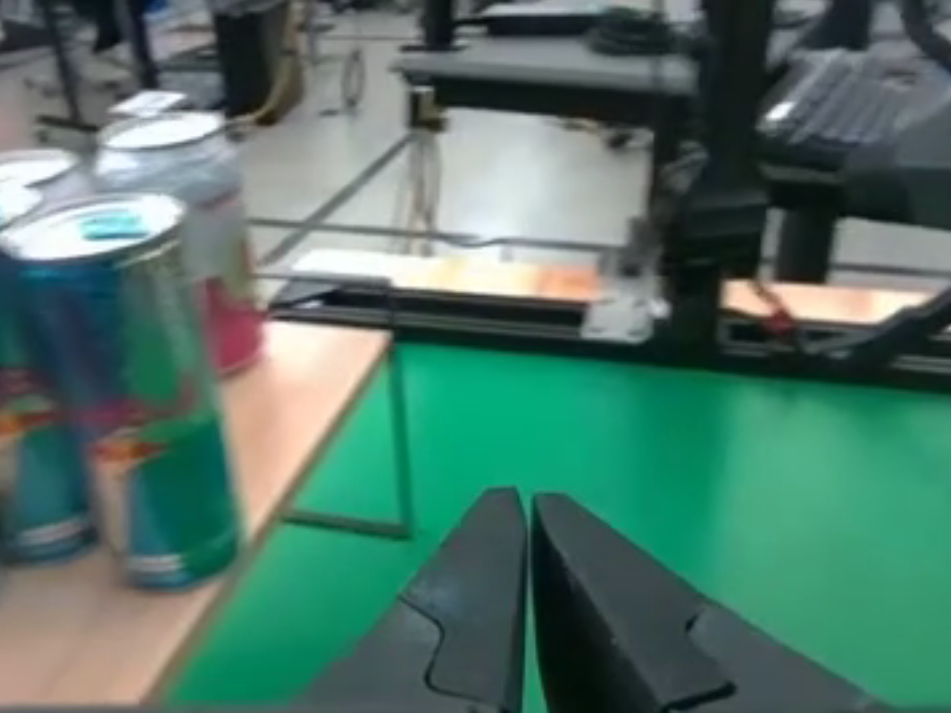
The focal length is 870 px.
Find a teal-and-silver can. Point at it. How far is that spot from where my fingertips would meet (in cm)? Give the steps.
Where the fingertips would meet: pixel (527, 527), depth ≈ 11.0 cm
Teal-and-silver can: pixel (97, 255), depth ≈ 25.2 cm
Ahead = object depth - fingertip depth = 25.2 - 11.0 = 14.2 cm
Right of the fingertips ≈ -11.2 cm
Down from the fingertips ≈ -5.4 cm
Straight-line distance = √(ahead² + right² + down²) = √(14.2² + (-11.2)² + (-5.4)²) = 18.9 cm
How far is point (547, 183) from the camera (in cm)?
334.6
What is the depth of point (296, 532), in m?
0.570
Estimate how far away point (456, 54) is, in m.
1.122
